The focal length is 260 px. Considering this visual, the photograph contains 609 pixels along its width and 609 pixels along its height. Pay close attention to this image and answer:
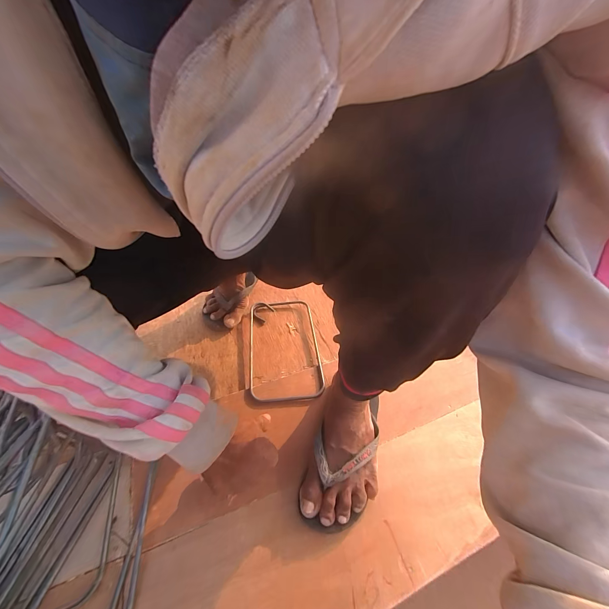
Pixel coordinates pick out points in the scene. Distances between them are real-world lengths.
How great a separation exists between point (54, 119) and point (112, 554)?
0.46m

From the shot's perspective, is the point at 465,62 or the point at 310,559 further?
the point at 310,559

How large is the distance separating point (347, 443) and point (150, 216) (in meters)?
0.37

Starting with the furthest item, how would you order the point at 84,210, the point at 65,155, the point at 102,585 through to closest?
1. the point at 102,585
2. the point at 84,210
3. the point at 65,155

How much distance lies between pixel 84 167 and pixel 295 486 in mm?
447

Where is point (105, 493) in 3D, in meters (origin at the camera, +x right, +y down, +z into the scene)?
(-0.276, 0.262, 0.367)

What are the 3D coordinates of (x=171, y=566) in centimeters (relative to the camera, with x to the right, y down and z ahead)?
(-16.5, 32.5, 32.8)

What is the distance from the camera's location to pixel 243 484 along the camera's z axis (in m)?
0.30

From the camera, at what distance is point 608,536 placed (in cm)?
13.0

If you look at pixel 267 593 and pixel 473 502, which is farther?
pixel 473 502

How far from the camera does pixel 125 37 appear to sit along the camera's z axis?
95mm

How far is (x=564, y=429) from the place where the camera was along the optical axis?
15.7 cm

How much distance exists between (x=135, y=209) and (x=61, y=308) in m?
0.10

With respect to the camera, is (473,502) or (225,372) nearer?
(473,502)

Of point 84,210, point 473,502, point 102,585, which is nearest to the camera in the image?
point 84,210

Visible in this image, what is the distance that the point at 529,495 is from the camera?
158mm

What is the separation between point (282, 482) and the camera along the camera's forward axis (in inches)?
15.85

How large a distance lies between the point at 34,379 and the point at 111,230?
4.88 inches

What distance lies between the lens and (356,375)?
0.998ft

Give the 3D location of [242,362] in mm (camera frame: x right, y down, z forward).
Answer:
(-127, 119, 545)

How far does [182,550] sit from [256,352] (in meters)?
0.32

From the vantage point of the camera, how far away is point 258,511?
1.230 feet

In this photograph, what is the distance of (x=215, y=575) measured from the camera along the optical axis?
32.6cm
